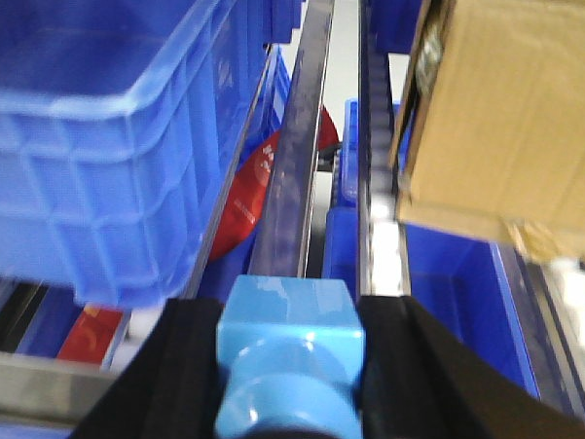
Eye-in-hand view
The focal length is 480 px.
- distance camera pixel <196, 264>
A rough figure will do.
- About 383mm.
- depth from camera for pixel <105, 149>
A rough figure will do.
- About 255mm.
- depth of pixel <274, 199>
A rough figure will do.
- About 392mm.
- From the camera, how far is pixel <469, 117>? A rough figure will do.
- About 339mm.
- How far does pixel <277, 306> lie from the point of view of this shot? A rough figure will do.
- About 103mm.
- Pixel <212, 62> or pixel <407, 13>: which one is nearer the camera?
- Pixel <212, 62>.
